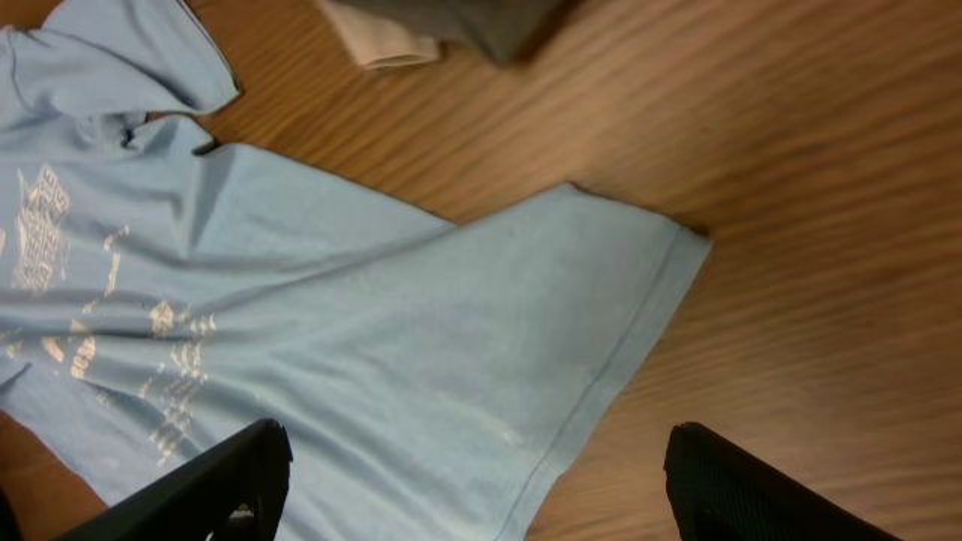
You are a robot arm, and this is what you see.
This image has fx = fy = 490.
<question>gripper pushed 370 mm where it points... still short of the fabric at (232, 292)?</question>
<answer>no</answer>
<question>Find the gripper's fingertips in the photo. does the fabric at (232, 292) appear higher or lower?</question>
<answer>In the photo, the fabric at (232, 292) appears higher than the gripper's fingertips.</answer>
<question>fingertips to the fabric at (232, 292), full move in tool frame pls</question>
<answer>It's 169 mm to the left, 82 mm down and 223 mm forward.</answer>
